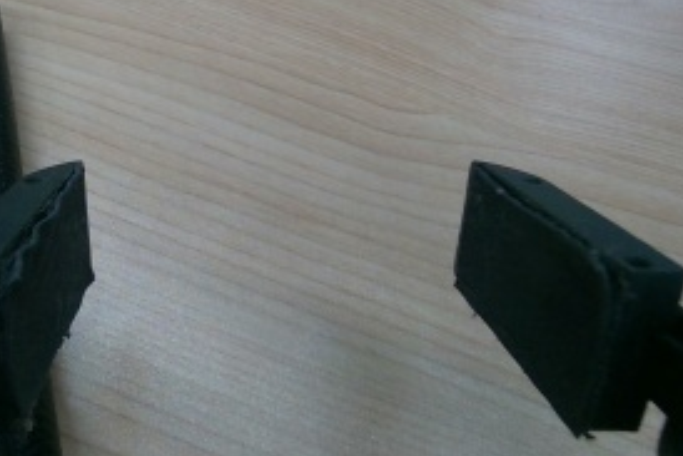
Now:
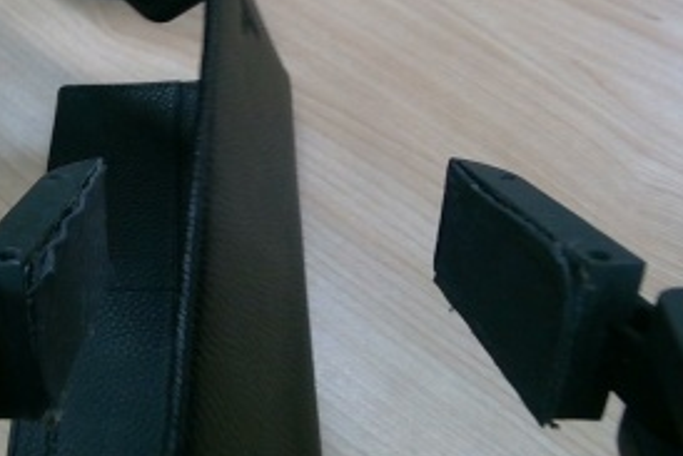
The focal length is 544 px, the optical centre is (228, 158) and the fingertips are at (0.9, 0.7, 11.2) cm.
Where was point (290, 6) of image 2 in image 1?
out of view
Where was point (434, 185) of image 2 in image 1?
[253, 85]
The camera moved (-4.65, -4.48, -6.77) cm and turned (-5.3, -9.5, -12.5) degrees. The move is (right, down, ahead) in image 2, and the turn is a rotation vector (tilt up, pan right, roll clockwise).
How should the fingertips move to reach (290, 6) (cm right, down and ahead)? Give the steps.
In image 1: out of view, so can't triangulate
Estimated depth ~ 28.4 cm
Right of the camera = (x - centre x) * depth / focal length = (290 - 228) * 28.4 / 544 = 3.2 cm
Down from the camera = (y - centre y) * depth / focal length = (6 - 158) * 28.4 / 544 = -7.9 cm
From the fingertips = (right, down, depth) - fingertips = (3.2, -7.9, 28.4) - (0.9, 0.7, 11.2) = (2.3, -8.6, 17.2) cm
Between the fingers? no
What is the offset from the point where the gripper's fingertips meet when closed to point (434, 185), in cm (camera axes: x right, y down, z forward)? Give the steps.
In image 1: (253, 85)
Lens distortion: small
Corrected for the turn = (253, 85) rotated by (5.3, 9.5, 12.5) degrees = (367, 48)
Parallax in y = 48 - 185 = -137 px
Pixels from centre = 48 - 158 = -110 px
Depth = (focal length * move down - pixels from centre * move ahead) / parallax = (544 * (-4.48) - (-110) * (-6.77)) / (-137) = (-2437.12 - 744.7) / (-137) = -3181.82 / (-137) = 23.2 cm
Right of the camera = (x - centre x) * depth / focal length = (434 - 228) * 23.2 / 544 = 8.8 cm
Down from the camera = (y - centre y) * depth / focal length = (185 - 158) * 23.2 / 544 = 1.2 cm
From the fingertips = (right, down, depth) - fingertips = (8.8, 1.2, 23.2) - (0.9, 0.7, 11.2) = (7.9, 0.5, 12.0) cm
Between the fingers? no
